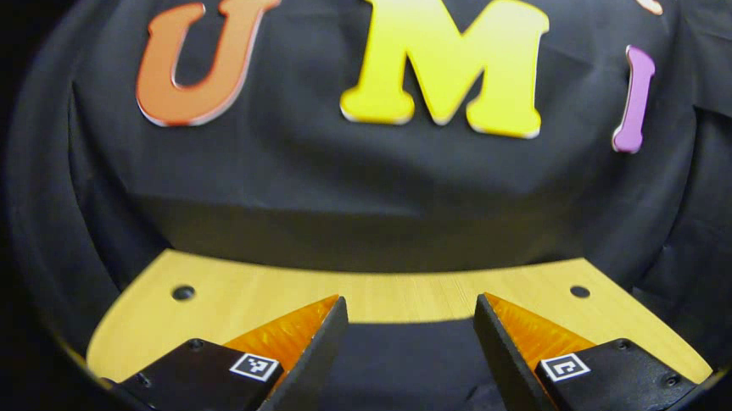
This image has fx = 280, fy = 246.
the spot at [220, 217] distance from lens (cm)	45.9
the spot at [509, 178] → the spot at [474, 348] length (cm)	34.3
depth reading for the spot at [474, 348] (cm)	33.7
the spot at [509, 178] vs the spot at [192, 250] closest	spot at [509, 178]
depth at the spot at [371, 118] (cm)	39.5
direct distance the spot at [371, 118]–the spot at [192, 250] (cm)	51.8
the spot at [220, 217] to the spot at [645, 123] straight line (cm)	102.0
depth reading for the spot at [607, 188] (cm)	46.5
